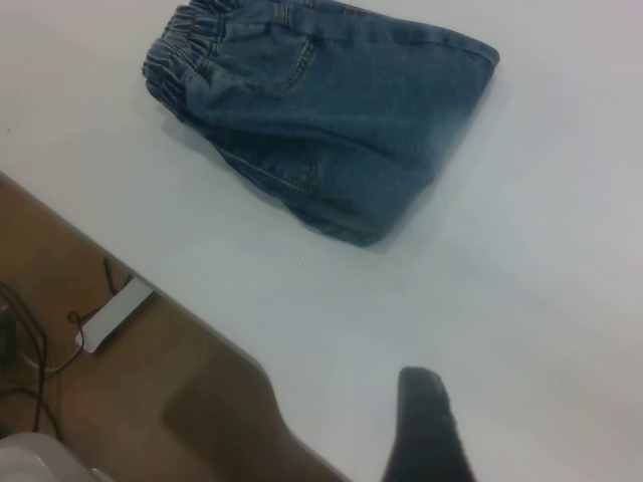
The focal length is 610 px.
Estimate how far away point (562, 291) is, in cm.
44.0
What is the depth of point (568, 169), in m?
0.495
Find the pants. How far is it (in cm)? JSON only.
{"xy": [333, 109], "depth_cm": 46.9}
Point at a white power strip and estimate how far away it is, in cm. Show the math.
Pixel: (113, 312)
Edges: (104, 305), (121, 323)
Span in pixels = sqrt((121 - 104)^2 + (323 - 305)^2) = 25 px
Actual span: about 5.9 cm
Depth = focal length * actual span / span in pixels = 610 * 5.9 / 25 = 144.0 cm
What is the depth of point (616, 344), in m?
0.417
